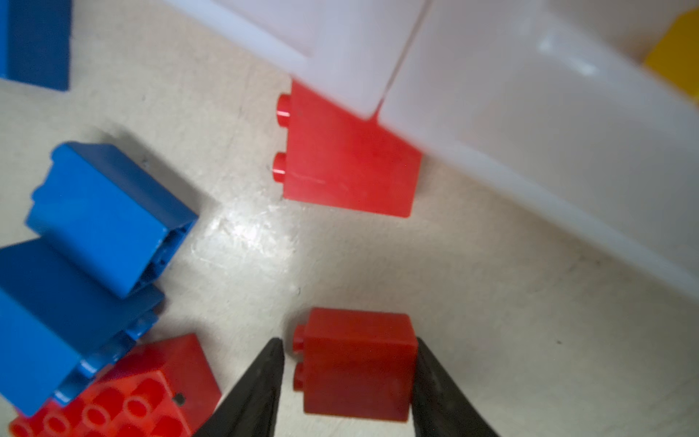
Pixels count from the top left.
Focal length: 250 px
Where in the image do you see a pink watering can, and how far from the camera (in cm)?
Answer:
pink watering can not found
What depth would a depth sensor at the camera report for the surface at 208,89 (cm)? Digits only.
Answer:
8.4
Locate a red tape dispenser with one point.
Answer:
not in frame
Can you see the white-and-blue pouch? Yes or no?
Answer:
no
